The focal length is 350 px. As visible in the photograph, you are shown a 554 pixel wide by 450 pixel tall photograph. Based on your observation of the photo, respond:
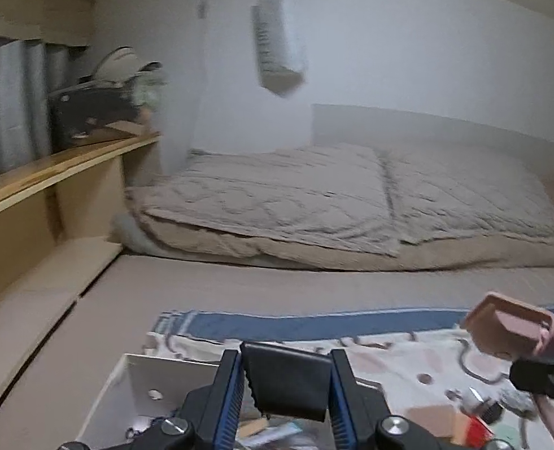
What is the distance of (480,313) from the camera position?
0.144 m

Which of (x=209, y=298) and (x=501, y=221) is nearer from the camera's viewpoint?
(x=209, y=298)

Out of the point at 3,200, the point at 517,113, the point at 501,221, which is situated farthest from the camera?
the point at 517,113

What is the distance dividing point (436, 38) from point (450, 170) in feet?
1.776

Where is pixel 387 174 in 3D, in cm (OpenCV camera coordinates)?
(34.8, -16.5, 105.4)

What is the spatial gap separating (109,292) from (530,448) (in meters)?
0.884

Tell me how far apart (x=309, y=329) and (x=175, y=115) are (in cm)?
94.3

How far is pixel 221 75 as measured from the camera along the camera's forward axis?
115.2cm

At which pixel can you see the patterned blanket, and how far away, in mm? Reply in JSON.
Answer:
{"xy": [426, 361], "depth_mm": 521}

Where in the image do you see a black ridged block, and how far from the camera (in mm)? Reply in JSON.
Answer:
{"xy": [285, 380], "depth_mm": 97}

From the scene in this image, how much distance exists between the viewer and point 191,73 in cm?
114.9

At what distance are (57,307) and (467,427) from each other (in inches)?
30.85

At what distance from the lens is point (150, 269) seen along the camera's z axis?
85.3cm

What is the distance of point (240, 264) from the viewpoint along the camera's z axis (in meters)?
0.910

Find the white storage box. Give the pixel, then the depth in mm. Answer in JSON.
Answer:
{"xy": [138, 383], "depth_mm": 389}

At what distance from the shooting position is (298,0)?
105.2 centimetres

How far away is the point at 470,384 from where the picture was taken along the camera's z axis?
0.465m

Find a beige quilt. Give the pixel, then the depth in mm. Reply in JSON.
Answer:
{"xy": [341, 208], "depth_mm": 934}

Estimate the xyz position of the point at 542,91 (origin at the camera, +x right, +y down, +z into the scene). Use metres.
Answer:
(1.130, -0.632, 1.096)

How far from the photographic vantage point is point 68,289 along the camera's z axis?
0.686 metres

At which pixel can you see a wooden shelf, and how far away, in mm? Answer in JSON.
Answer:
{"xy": [31, 191], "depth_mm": 527}

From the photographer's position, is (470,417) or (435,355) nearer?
(470,417)
